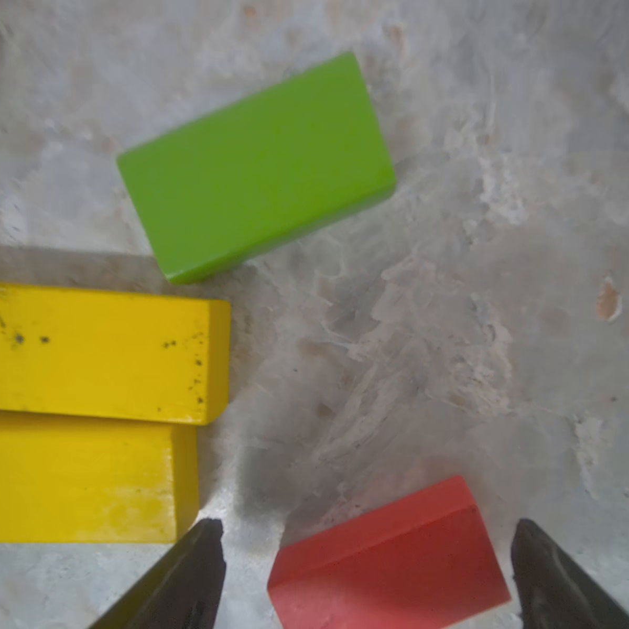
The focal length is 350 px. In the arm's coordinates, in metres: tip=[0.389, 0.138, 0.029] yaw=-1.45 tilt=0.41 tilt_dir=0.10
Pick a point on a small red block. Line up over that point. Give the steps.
Small red block: pixel (390, 560)
Where the gripper would land: (364, 530)
Gap right in the image ≈ 0.006 m
Gap up in the image ≈ -0.005 m
Image right, in the arm's axes = (cos(yaw), sin(yaw)) = (cos(-1.45), sin(-1.45)) = (0.121, -0.993)
Image up, in the arm's axes = (-sin(yaw), cos(yaw)) = (0.993, 0.121)
Move = gap right × image right + gap up × image up = 0.006 × (0.121, -0.993) + (-0.005) × (0.993, 0.121) = (-0.004, -0.007) m
Target = tip + move = (0.389, 0.138) + (-0.004, -0.007) = (0.385, 0.131) m
Distance to move = √((-0.004)² + (-0.007)²) = 0.008 m
Lined up to begin with (within 0.02 m)? 0.008 < 0.02, so yes
